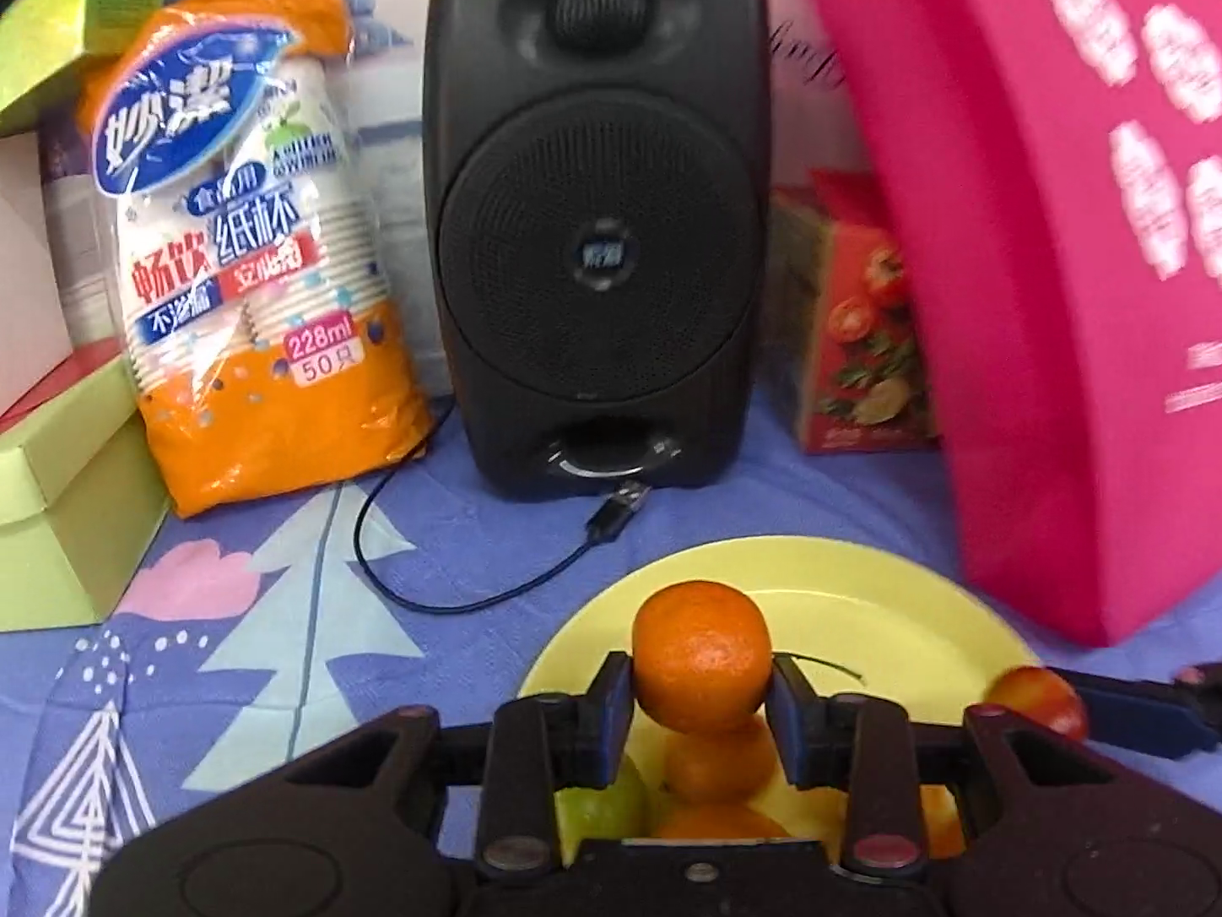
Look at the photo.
The estimated width of the orange tangerine is 3.1cm.
The straight-line distance between the paper-cup pack near (246, 255) and the orange tangerine near (703, 666) is 24.8cm.
The red carton near (862, 331) and the black speaker near (596, 230) are 12.9cm apart.
The 3D distance between the yellow plate near (887, 610) and the pink bag near (1089, 297) comes to 13.8cm.
